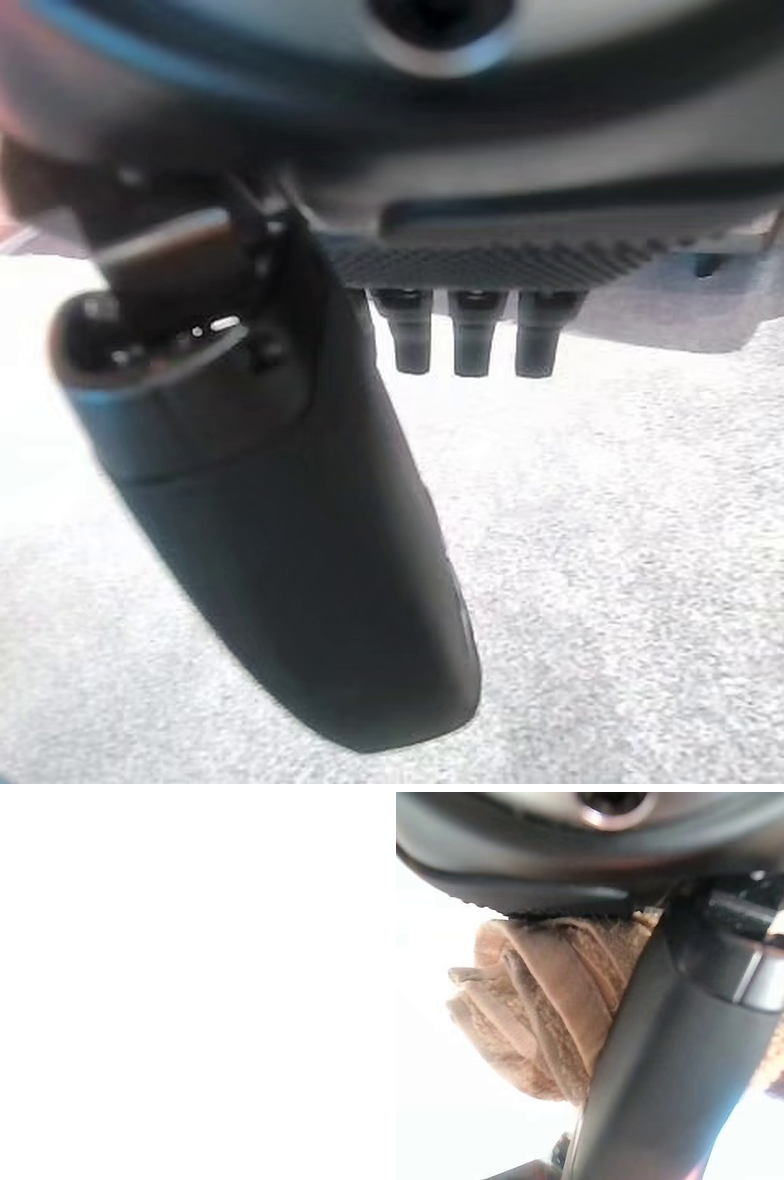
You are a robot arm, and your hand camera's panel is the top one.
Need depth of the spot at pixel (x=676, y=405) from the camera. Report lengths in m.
About 0.511 m
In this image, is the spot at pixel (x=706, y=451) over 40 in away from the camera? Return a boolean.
False
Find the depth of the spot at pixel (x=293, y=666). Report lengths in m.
About 0.077 m
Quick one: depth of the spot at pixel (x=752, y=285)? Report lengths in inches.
About 23.5 in
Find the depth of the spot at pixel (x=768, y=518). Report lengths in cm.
About 39.6 cm
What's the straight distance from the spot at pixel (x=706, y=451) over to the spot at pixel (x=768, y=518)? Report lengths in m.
About 0.084 m
